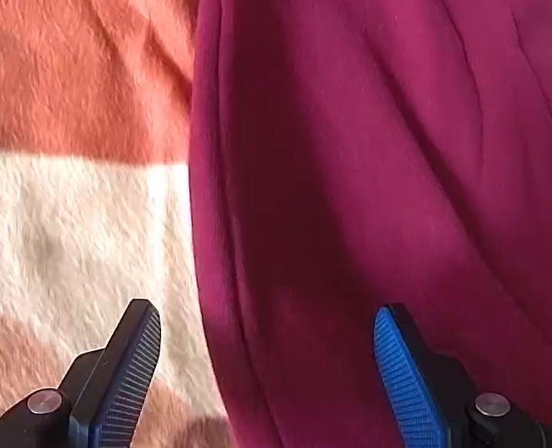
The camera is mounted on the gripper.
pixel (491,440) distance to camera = 7.2 cm
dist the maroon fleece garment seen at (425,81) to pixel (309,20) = 5.9 cm
